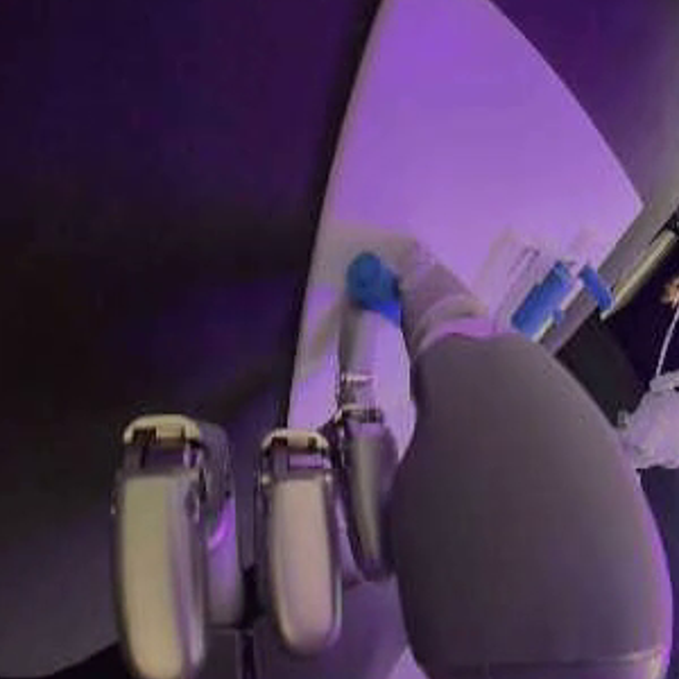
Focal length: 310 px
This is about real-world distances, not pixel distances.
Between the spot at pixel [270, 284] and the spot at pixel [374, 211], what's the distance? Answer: 39 millimetres
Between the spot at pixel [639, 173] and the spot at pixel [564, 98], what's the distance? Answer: 174 millimetres
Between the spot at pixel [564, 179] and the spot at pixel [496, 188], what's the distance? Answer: 58 millimetres
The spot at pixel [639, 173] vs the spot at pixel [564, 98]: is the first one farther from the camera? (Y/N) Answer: Y
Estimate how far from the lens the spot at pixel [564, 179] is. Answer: 130 millimetres
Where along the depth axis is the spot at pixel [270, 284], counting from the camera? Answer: 103 millimetres
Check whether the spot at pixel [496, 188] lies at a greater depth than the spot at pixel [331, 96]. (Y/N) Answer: Y
